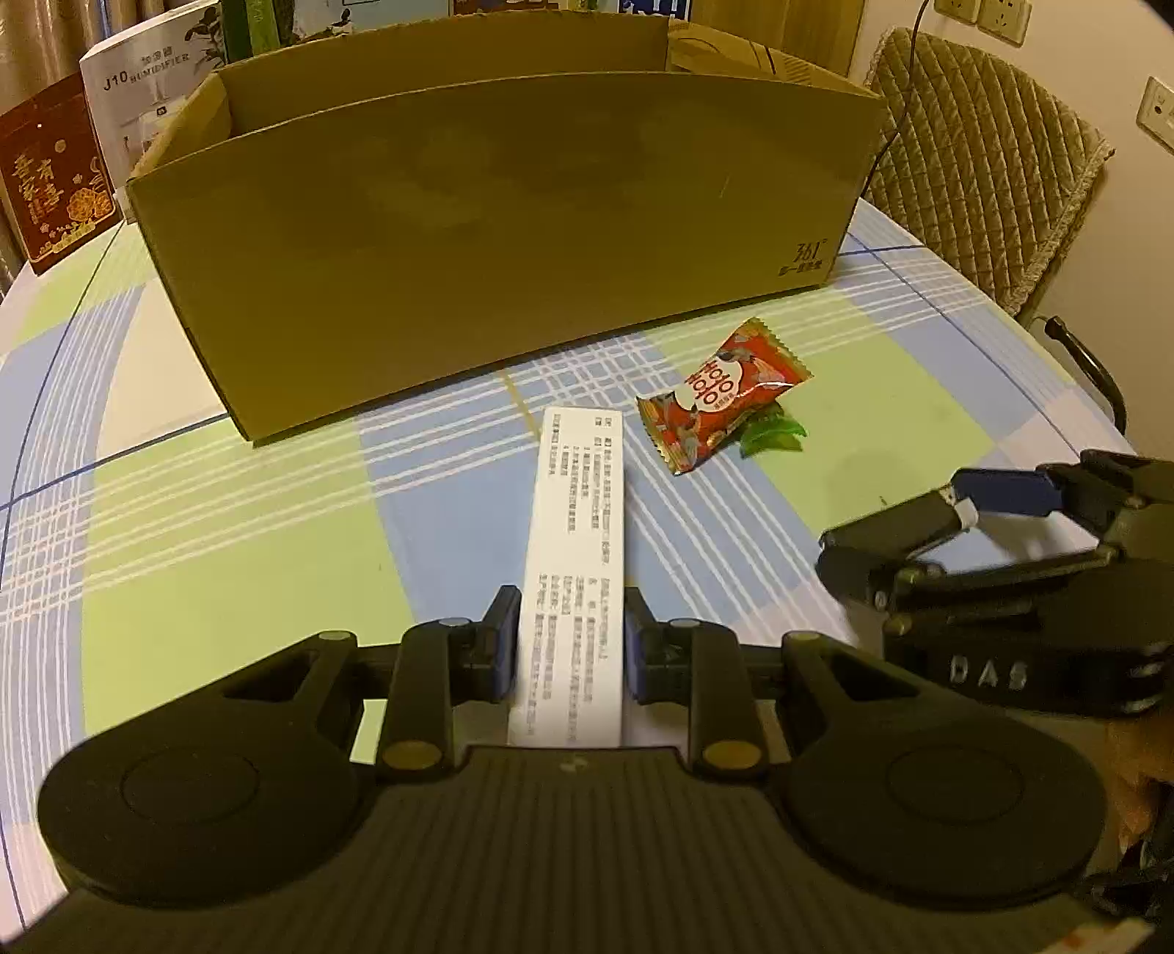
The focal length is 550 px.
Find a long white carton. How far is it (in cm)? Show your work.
Location: (579, 505)
Edges: (523, 575), (622, 579)
Size in the image = √((622 - 523)² + (579 - 575)²) = 99 px
Actual size ≈ 2.5 cm
Distance from the camera = focal length × actual size / size in the image = 550 × 2.5 / 99 = 13.9 cm
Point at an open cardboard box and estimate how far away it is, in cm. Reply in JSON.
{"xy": [513, 219], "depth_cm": 18.7}
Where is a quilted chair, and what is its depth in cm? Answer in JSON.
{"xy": [976, 147], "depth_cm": 54.6}
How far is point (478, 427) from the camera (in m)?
0.226
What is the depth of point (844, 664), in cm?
8.3
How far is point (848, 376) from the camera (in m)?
0.260
